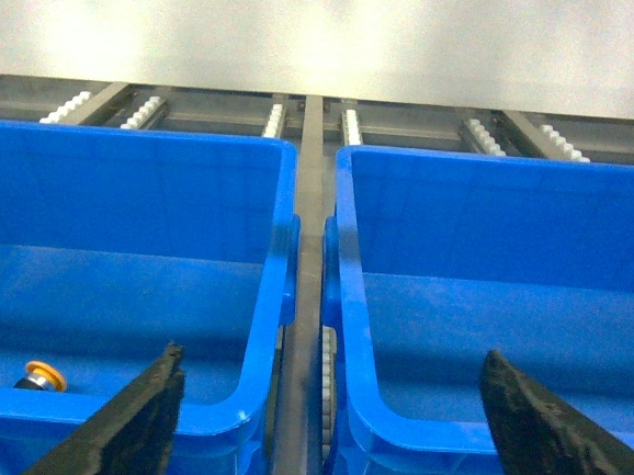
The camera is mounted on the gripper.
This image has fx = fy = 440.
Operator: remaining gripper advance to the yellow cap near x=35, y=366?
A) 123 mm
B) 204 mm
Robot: B) 204 mm
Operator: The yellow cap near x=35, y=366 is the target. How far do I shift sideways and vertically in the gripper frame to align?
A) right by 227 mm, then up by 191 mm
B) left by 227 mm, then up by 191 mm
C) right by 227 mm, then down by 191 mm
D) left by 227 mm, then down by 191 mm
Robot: D) left by 227 mm, then down by 191 mm
